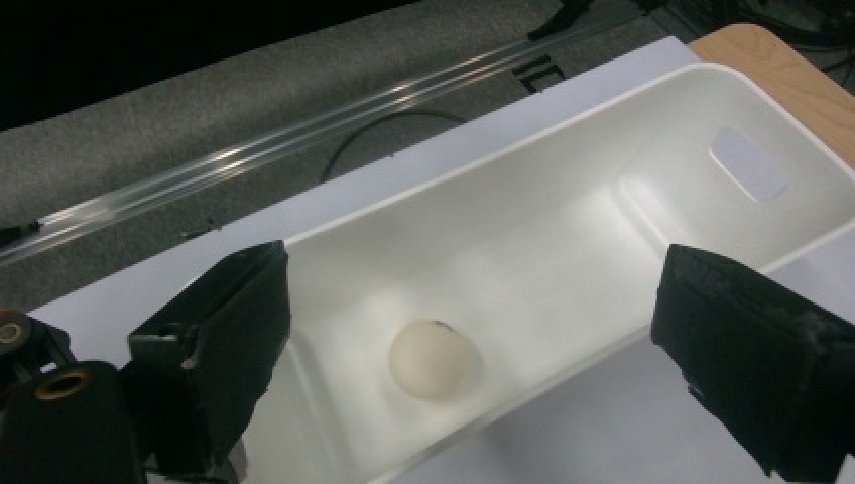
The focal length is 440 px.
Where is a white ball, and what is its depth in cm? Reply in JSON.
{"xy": [432, 357], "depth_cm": 24.8}
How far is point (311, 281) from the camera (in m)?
0.209
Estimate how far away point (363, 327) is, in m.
0.256
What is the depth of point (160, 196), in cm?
110.6
